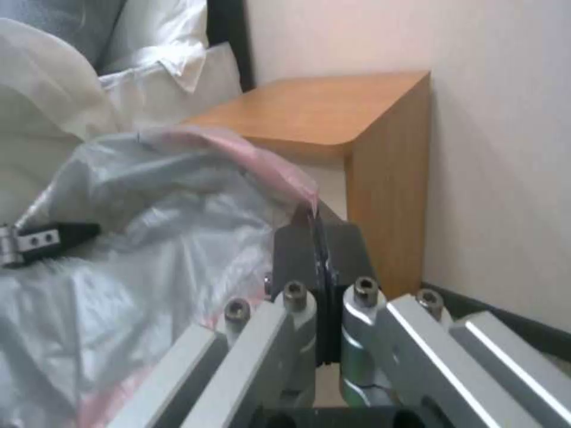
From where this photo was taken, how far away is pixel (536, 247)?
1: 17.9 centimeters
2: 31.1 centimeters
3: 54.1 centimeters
3
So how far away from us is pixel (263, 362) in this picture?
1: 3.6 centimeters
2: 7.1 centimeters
2
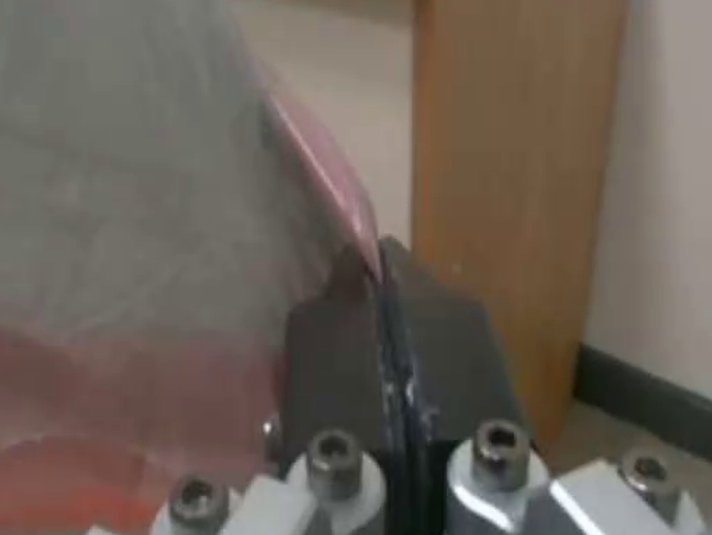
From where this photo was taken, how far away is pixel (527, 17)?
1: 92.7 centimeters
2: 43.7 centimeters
2
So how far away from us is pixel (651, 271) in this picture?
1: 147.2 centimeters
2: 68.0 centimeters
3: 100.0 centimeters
2
